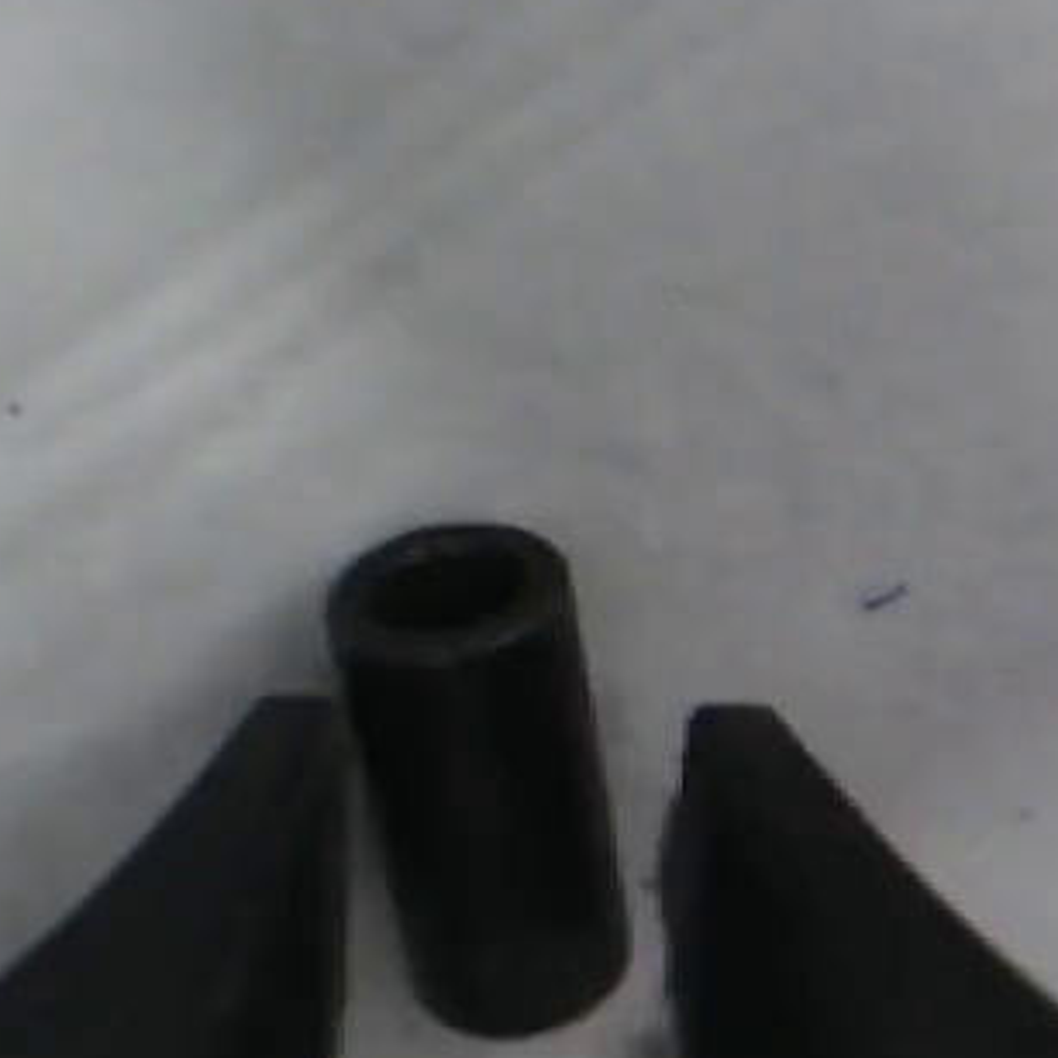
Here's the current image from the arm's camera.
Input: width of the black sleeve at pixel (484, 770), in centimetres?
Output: I'd estimate 1.7 cm.
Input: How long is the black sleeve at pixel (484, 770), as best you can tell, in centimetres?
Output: 3.8 cm end to end.
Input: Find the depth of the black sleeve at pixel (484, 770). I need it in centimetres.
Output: Roughly 11.9 cm.
